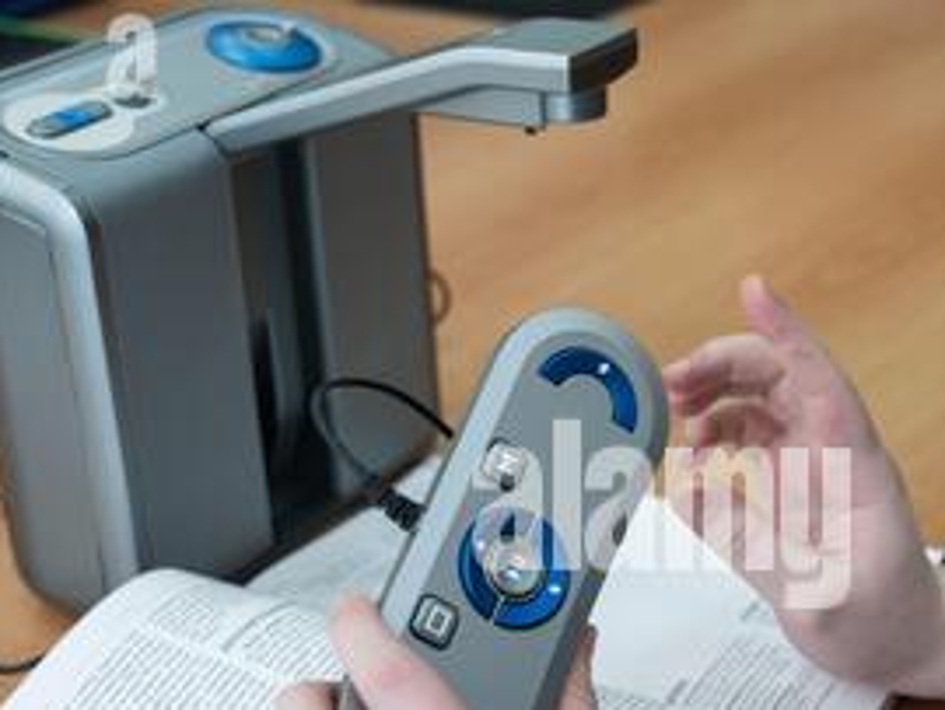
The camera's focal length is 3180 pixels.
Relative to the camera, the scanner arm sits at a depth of 136 centimeters.
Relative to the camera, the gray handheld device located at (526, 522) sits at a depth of 122 centimeters.
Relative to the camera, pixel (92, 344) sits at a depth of 138 centimeters.
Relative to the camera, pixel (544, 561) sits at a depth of 123 centimeters.
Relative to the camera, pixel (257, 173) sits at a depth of 146 centimeters.
